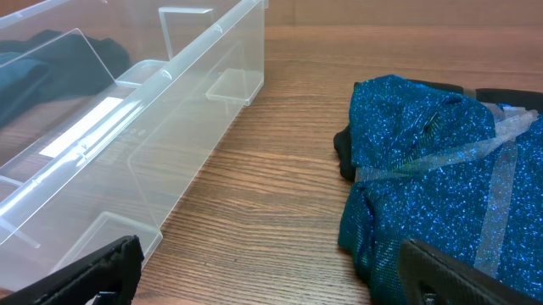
Estimate the left/right move needed to align the gripper with the sparkly garment at (433, 161). No need to be exact.

0.11m right

If the end effector travels 0.06m straight along where it's pointed, does it stop short of the sparkly garment at (433, 161)?

yes

